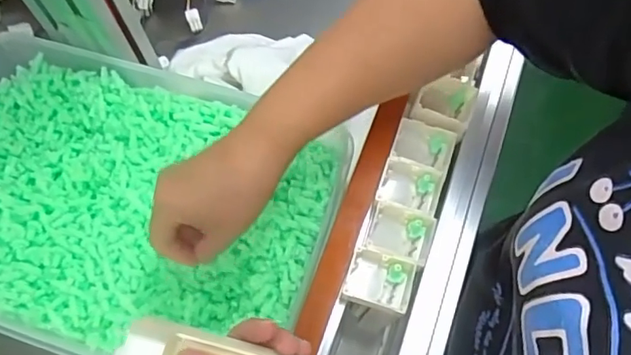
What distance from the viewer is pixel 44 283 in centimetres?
43.2

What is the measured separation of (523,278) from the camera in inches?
10.32

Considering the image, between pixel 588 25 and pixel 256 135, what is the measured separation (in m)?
0.19

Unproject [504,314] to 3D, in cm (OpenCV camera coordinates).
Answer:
(11.0, 8.0, 30.5)

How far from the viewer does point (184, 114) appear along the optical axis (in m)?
0.48

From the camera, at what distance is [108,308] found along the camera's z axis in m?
0.43

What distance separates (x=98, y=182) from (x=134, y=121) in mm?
64

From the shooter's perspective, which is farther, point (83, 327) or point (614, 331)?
point (83, 327)

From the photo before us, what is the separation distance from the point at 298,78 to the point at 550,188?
0.16 metres

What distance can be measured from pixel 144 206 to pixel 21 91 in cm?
16.7

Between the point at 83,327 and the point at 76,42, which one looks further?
the point at 76,42

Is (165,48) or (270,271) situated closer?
(270,271)

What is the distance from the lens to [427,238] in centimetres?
37.3

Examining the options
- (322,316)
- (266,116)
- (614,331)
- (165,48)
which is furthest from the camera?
(165,48)

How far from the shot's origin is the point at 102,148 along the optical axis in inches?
19.03

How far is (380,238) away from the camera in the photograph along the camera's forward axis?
388 mm

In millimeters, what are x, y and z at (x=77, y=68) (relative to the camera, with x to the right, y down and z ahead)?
(-232, -106, 509)

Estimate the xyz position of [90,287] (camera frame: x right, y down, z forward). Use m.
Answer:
(-0.189, 0.093, 0.439)

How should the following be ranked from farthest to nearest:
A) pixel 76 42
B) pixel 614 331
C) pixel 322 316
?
pixel 76 42, pixel 322 316, pixel 614 331

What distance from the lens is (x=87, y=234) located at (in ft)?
1.49

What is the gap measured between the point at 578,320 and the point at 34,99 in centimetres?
48.6

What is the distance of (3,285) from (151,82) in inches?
8.29

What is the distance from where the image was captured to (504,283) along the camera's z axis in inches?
12.21
